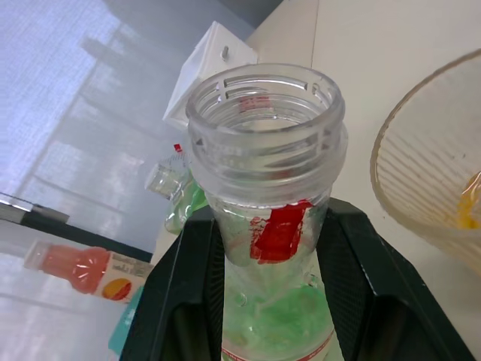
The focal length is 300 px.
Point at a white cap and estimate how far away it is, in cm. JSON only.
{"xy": [35, 256], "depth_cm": 37.0}
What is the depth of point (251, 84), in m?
0.08
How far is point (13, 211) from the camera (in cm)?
56.4
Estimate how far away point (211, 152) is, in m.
0.06
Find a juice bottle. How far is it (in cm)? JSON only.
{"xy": [95, 271], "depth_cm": 39.2}
